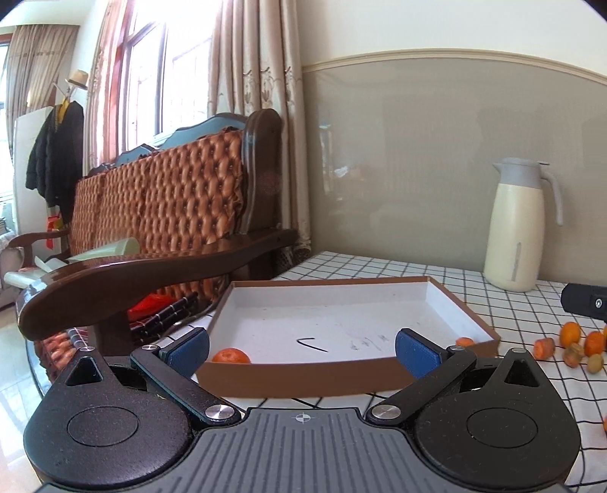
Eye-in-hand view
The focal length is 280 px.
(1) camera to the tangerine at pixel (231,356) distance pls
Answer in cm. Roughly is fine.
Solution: 27 centimeters
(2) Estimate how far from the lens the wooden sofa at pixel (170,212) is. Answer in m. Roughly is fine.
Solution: 0.80 meters
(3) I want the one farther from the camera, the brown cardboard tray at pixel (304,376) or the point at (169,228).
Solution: The point at (169,228)
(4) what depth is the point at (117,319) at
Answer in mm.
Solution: 362 millimeters
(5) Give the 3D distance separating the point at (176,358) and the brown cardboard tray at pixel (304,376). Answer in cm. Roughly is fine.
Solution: 17 centimeters
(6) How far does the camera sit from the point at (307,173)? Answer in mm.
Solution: 792 millimeters
